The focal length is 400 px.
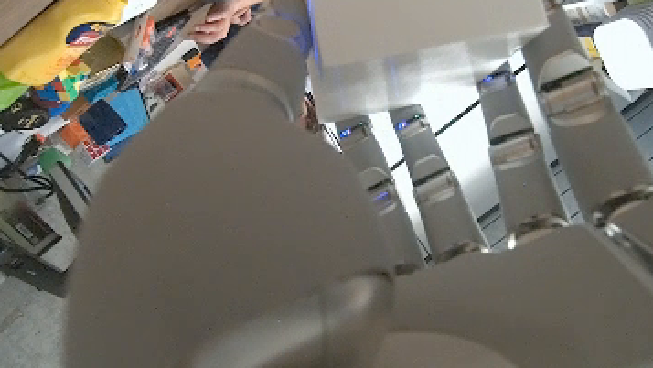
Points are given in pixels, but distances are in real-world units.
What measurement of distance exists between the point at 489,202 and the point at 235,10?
75.72 inches

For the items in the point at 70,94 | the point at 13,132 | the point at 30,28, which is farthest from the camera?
the point at 13,132

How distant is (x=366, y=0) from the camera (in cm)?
10.2

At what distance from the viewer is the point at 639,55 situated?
1.46m

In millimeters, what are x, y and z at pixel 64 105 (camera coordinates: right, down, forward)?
(-501, -144, 842)

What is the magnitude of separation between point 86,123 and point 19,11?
2.195ft

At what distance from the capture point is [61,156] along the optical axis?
1.18 metres

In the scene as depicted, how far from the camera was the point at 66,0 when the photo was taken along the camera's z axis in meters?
0.55

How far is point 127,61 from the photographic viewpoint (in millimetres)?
747

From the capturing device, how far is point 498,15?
10.1 centimetres

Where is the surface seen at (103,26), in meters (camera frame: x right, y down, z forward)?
(-0.304, -0.202, 0.586)

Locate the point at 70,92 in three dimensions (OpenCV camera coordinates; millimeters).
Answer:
(-412, -140, 705)

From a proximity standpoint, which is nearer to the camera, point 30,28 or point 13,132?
point 30,28

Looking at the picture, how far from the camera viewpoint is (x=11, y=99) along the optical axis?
61.2 centimetres

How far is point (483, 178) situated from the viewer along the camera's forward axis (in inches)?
93.10

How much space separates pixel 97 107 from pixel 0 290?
0.54 m

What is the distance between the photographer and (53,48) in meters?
0.57

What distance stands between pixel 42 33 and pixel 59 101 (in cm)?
20.5

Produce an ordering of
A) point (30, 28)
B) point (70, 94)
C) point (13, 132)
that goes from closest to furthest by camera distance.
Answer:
point (30, 28)
point (70, 94)
point (13, 132)

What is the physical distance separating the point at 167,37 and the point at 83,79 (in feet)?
0.96

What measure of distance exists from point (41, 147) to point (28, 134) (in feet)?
0.57

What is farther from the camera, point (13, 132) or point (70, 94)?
point (13, 132)
